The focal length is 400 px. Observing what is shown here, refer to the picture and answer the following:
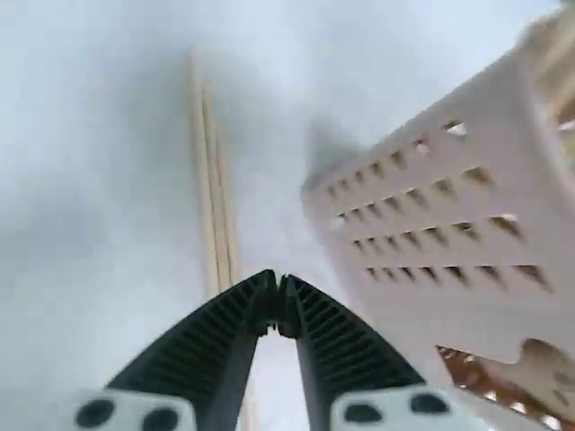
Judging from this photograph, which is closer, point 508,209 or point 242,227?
point 508,209

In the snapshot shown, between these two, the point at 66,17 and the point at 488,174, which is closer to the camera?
the point at 488,174

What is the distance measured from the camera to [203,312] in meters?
0.11

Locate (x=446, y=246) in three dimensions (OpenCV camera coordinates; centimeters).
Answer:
(5.4, 1.1, 14.7)

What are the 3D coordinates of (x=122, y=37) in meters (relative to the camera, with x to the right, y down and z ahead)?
(-0.097, -0.100, 0.228)

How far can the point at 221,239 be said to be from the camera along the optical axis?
0.23m

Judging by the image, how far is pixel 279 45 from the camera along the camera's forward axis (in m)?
0.26

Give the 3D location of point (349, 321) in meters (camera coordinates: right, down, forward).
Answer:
(0.014, 0.028, 0.107)

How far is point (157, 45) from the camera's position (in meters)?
0.23

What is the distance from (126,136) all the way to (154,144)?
0.56 inches

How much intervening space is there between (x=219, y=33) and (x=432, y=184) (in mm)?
177

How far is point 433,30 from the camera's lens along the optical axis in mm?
314

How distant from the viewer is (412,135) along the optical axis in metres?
0.14

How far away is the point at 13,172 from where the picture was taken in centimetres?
19.6

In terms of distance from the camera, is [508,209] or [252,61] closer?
[508,209]

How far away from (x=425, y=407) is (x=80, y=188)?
0.19 m

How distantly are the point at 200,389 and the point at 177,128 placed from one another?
0.570 ft

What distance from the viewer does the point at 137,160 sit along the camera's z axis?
0.712 feet

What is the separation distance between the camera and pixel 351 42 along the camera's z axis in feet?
0.93

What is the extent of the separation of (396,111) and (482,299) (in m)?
0.17

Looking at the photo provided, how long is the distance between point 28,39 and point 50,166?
7.0cm
